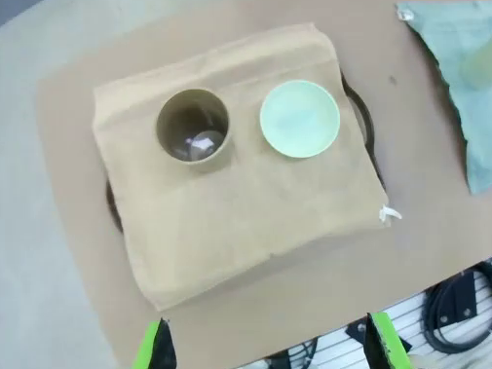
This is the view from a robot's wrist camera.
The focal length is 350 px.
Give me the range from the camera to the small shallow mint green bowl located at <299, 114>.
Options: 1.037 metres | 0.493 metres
0.493 metres
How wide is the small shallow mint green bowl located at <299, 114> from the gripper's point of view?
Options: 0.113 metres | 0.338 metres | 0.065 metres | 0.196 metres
0.113 metres
